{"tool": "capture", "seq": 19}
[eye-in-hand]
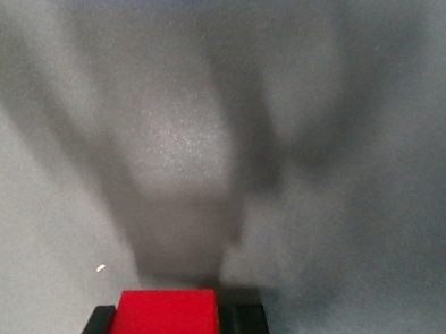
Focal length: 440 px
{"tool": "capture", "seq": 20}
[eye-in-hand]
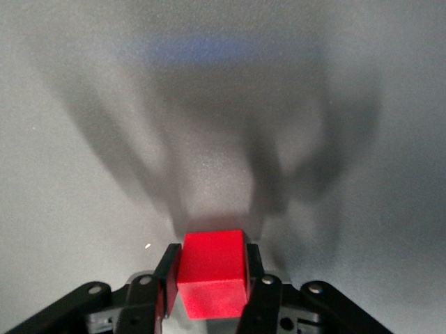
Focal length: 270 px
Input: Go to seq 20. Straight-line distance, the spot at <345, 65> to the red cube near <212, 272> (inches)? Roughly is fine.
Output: 4 inches.
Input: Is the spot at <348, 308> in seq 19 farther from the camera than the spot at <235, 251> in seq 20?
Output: Yep.
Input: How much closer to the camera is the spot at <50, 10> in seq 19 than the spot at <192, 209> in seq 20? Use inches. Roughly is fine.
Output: 1 inch.
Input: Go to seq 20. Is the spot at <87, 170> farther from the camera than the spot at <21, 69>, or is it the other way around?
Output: The spot at <87, 170>.
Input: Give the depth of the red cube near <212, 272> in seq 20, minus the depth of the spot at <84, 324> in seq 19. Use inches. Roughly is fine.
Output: -2 inches.
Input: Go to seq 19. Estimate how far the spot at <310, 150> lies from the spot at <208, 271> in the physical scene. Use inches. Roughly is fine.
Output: 3 inches.
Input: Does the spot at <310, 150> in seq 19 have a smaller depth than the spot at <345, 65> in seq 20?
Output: Nope.
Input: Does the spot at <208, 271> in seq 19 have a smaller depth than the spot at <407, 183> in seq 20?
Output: Nope.
